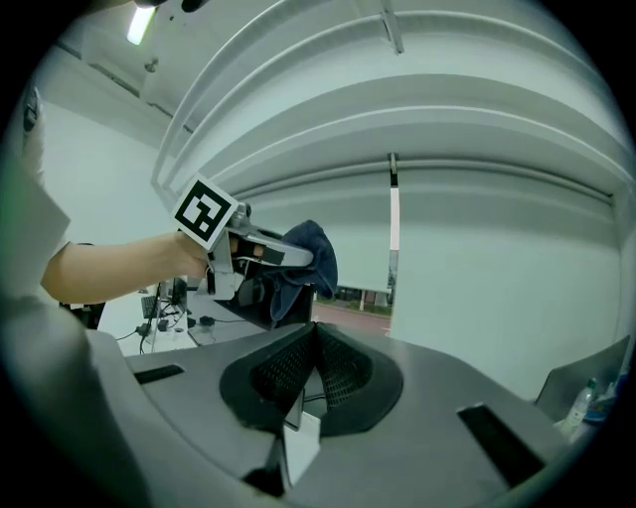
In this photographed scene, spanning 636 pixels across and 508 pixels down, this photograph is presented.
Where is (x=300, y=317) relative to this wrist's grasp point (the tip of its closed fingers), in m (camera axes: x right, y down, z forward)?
(-0.021, 0.064, 0.145)

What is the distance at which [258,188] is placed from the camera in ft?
3.430

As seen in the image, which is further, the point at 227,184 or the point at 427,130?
the point at 227,184

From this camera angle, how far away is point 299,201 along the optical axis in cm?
87.3

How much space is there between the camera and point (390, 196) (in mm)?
630

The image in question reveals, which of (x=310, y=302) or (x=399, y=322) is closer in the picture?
(x=310, y=302)

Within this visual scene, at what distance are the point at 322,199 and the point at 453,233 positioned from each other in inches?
25.33

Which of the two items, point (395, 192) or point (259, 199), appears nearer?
point (395, 192)

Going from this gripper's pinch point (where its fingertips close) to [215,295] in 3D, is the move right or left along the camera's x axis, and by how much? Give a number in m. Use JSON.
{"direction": "left", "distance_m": 0.136}

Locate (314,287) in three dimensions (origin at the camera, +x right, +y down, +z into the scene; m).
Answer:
(-0.003, 0.061, 0.253)

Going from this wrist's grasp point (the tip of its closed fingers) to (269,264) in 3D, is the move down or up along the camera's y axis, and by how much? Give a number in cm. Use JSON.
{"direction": "up", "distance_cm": 3.6}

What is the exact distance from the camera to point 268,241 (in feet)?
0.614

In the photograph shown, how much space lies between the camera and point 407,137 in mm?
486

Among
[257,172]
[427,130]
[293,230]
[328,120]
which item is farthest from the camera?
[257,172]

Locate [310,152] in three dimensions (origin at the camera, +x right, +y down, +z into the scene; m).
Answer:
(-0.029, -0.513, 0.692)

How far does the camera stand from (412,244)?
1.809 ft

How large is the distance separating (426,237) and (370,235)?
0.238m

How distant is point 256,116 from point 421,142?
2.938 ft

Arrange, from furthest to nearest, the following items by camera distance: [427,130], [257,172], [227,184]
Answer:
1. [227,184]
2. [257,172]
3. [427,130]

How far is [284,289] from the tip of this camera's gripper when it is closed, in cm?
14.5

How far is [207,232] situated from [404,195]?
72.6 cm

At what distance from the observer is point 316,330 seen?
0.105 m

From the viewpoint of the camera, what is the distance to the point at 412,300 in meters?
0.513

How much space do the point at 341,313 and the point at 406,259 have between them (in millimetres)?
370

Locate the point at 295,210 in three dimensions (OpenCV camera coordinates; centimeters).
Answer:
(-12.3, -24.3, 87.3)

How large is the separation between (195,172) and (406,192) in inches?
74.79

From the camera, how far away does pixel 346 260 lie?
675 mm
